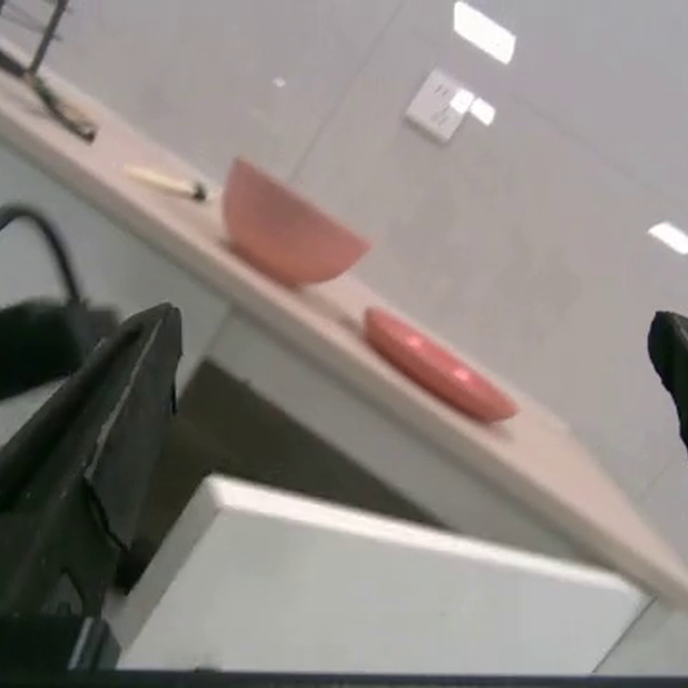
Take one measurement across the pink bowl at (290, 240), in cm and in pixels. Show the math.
Physical size ≈ 12.2 cm
Edges: (224, 196), (340, 273)
Size in the image = √((340 − 224)² + (273 − 196)²) = 139 px
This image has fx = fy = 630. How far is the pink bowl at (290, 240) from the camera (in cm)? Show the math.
Distance = focal length × physical size ÷ size in the image = 630 × 12.2 ÷ 139 = 55.3 cm
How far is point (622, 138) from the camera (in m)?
0.991
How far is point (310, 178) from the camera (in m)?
1.063
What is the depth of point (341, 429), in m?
0.489
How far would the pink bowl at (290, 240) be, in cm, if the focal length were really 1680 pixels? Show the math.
Distance = focal length × physical size ÷ size in the image = 1680 × 12.2 ÷ 139 = 147.5 cm
